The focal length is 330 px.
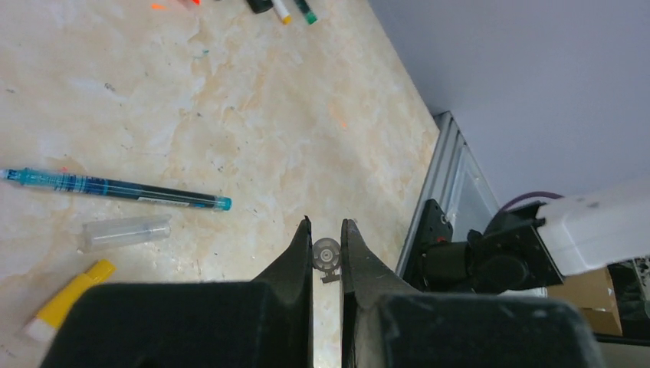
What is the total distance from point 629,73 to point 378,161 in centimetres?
38.6

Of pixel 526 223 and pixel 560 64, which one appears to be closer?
pixel 526 223

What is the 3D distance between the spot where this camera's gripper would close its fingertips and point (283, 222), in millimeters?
131

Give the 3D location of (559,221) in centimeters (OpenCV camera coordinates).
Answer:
(20.4, 3.3, 29.3)

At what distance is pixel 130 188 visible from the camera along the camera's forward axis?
188mm

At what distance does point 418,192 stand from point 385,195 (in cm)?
8.5

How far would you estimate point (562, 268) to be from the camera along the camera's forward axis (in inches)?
11.64

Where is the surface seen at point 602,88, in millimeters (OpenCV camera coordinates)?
(401, -141, 482)

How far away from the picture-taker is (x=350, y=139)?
367mm

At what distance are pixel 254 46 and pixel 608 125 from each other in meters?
0.551

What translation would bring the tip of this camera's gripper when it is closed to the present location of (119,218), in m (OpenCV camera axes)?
(-0.120, 0.000, 0.037)

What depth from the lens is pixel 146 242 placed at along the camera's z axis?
195 millimetres

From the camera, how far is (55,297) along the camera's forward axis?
0.154 metres

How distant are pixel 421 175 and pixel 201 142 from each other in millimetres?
329

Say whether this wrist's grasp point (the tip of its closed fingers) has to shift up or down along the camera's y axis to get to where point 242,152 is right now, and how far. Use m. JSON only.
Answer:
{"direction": "up", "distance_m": 0.044}

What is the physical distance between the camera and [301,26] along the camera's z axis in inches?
13.53

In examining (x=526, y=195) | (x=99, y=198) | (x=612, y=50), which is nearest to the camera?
(x=99, y=198)

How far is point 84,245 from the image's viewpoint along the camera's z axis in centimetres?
17.3

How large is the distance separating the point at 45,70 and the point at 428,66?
0.519 m

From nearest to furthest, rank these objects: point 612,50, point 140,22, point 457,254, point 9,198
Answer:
point 9,198 → point 140,22 → point 457,254 → point 612,50

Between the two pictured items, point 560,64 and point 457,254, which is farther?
point 560,64

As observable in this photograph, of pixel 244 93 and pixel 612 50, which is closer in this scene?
pixel 244 93

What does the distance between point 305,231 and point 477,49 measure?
1.678ft

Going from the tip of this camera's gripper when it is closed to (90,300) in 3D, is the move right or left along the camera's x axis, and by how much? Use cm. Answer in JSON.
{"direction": "left", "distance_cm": 2.5}

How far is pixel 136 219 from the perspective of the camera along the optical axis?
18.9 cm

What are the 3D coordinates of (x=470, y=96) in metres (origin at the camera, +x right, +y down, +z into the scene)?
(0.241, -0.152, 0.569)

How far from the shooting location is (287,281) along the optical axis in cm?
8.1
